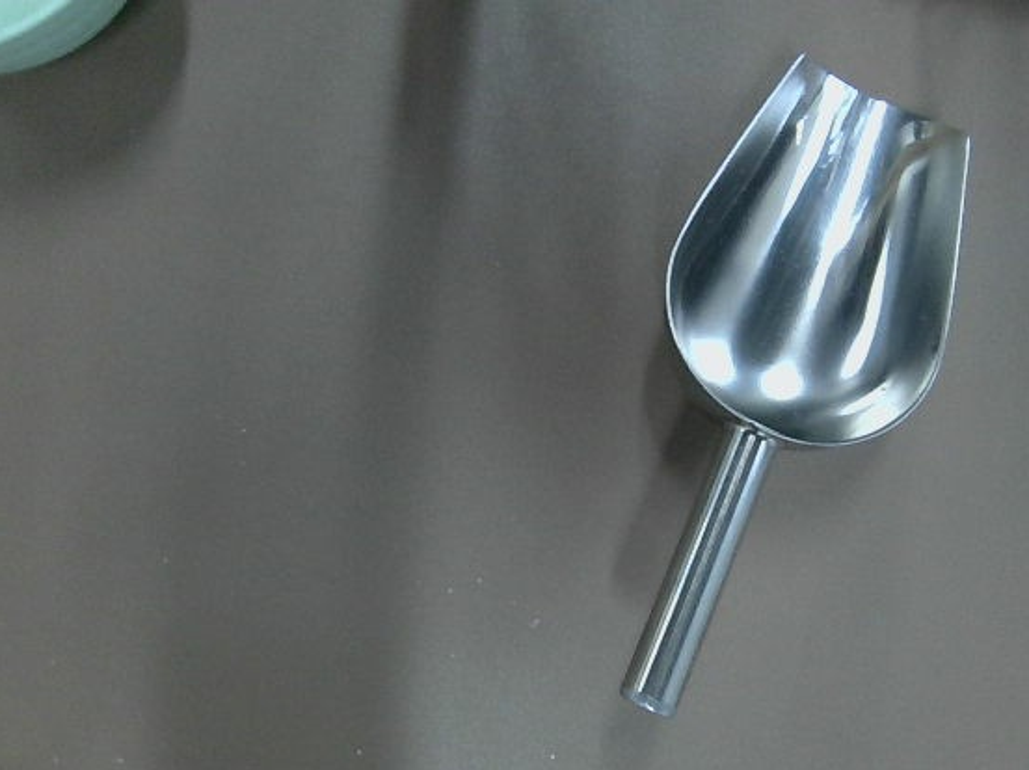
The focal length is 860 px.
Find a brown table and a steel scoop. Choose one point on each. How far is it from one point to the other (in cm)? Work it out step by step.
Brown table: at (298, 558), depth: about 31.1 cm
Steel scoop: at (810, 300), depth: about 29.9 cm
Offset across the image: about 20.3 cm
Depth offset = 31.1 - 29.9 = 1.2 cm
Straight-line distance = sqrt(offset across the image^2 + depth offset^2) = sqrt(20.3^2 + 1.2^2) = 20.3 cm
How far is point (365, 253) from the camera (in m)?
0.314
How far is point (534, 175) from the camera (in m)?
0.318
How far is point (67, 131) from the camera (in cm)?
30.8
